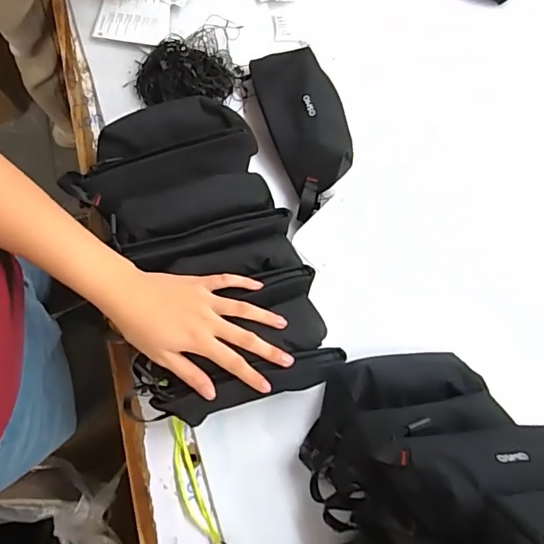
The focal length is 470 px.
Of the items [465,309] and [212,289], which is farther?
[465,309]

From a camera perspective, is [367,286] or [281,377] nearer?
[281,377]

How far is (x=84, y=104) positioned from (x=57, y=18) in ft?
0.464

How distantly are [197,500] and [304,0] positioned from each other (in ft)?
2.095

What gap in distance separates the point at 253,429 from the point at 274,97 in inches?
15.23

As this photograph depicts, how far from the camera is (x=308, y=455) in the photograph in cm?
53.7

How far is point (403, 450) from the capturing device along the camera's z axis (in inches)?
18.18

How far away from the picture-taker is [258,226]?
1.610 ft

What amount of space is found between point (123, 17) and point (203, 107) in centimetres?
19.4

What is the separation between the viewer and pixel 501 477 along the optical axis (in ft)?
1.413

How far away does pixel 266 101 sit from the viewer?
1.842ft

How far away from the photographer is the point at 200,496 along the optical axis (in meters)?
0.532

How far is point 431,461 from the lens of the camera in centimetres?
44.9

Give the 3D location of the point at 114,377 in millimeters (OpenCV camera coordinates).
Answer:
(-179, 117, 529)

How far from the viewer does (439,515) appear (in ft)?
1.395

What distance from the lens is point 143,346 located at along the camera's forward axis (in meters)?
0.420

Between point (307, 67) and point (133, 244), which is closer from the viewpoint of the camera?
point (133, 244)

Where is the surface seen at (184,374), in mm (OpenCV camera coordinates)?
(-82, 92, 439)

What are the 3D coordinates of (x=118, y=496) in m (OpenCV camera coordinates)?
(-0.227, 0.324, 0.708)

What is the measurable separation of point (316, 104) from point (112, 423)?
0.954 m

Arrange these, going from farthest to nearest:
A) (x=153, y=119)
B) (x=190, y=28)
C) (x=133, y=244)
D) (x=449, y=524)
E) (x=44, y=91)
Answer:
1. (x=44, y=91)
2. (x=190, y=28)
3. (x=153, y=119)
4. (x=133, y=244)
5. (x=449, y=524)

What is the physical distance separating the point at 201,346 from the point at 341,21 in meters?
0.470

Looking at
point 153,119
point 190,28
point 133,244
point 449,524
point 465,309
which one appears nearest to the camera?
point 449,524
